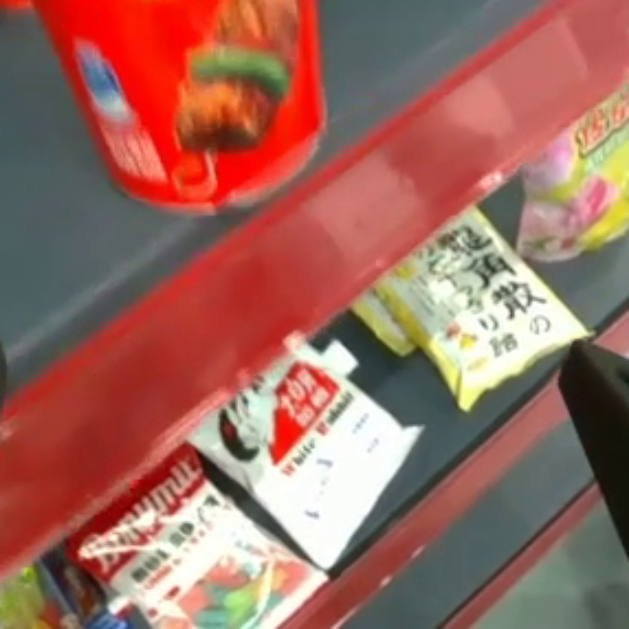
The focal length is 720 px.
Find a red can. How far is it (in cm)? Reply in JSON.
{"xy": [181, 86], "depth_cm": 16.0}
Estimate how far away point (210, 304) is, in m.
0.193
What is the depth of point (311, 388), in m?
0.597
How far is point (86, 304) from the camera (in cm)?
18.3
